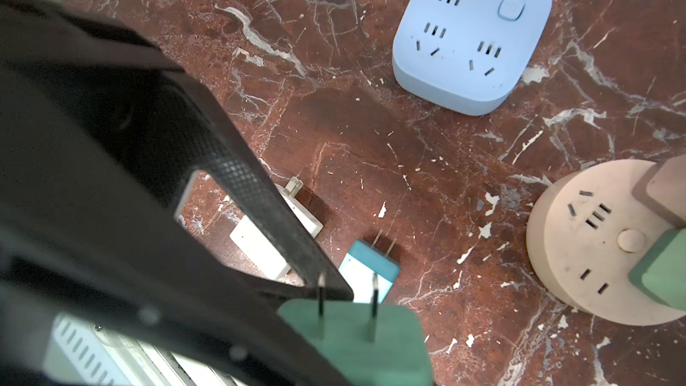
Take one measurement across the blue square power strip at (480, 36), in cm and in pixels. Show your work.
Actual size ≈ 9.9 cm
Edge pixels: (407, 6), (531, 58)
Apparent size = sqrt((531 - 407)^2 + (58 - 6)^2) = 134 px
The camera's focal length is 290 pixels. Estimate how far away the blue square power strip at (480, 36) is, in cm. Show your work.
Depth = focal length * actual size / apparent size = 290 * 9.9 / 134 = 21.4 cm
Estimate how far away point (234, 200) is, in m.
0.080
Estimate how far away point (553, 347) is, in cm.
21.8
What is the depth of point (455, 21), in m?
0.219
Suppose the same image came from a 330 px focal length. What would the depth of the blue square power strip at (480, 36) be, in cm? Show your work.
Depth = focal length * actual size / apparent size = 330 * 9.9 / 134 = 24.4 cm
